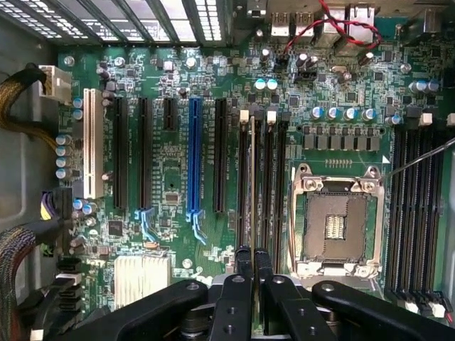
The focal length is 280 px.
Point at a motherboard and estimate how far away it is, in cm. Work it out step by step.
Pixel: (197, 153)
Edge pixels: (57, 175), (443, 155)
Apparent size = √((443 - 57)² + (175 - 155)²) = 387 px
Actual size ≈ 30.9 cm
Distance from the camera = focal length · actual size / apparent size = 280 · 30.9 / 387 = 22.4 cm
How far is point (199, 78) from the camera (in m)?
0.23
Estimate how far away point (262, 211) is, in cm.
22.8
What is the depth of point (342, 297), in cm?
9.5
